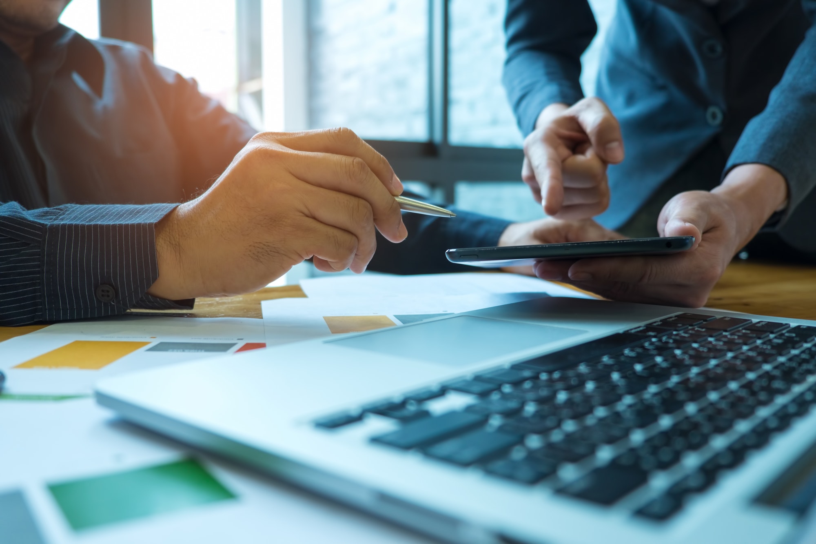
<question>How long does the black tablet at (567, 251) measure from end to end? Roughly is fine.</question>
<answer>16 cm</answer>
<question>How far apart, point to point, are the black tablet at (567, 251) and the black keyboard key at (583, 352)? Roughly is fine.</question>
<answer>14 cm</answer>
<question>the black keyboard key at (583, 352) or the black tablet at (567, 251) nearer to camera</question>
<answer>The black keyboard key</answer>
